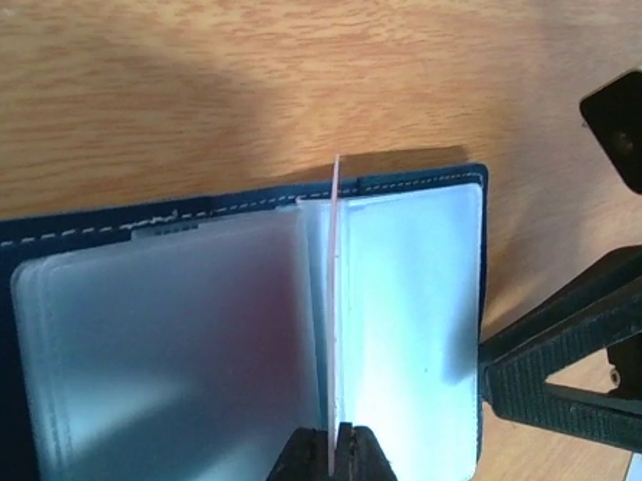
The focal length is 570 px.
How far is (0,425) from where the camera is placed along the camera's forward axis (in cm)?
8.9

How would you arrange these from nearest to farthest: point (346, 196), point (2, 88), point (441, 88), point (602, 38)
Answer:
point (2, 88), point (346, 196), point (441, 88), point (602, 38)

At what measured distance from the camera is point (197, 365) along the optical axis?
107 mm

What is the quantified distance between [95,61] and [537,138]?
0.548ft

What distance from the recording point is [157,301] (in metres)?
0.102

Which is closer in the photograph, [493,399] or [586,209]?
[493,399]

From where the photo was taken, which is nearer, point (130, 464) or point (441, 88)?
point (130, 464)

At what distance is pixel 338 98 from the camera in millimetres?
140

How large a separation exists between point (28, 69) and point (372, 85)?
84 mm

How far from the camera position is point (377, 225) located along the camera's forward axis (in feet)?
0.454

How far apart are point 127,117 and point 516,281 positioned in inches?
6.15

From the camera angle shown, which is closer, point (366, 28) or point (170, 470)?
point (170, 470)

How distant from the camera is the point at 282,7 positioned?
0.415ft

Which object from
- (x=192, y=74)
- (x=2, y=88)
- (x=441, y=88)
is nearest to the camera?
(x=2, y=88)

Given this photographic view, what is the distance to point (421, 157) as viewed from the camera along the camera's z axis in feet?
0.539

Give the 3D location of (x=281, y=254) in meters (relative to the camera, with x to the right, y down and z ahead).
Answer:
(-0.008, 0.003, 0.120)

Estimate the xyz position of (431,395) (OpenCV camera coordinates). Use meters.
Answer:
(0.031, 0.044, 0.158)

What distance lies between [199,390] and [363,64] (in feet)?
0.295

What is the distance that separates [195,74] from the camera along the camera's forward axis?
0.112 metres

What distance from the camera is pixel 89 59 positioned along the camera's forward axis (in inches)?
3.87

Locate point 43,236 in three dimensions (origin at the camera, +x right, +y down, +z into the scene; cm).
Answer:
(-4.5, -0.1, 9.3)

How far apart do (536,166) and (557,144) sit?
0.020 metres

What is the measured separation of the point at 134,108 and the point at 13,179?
0.98 inches
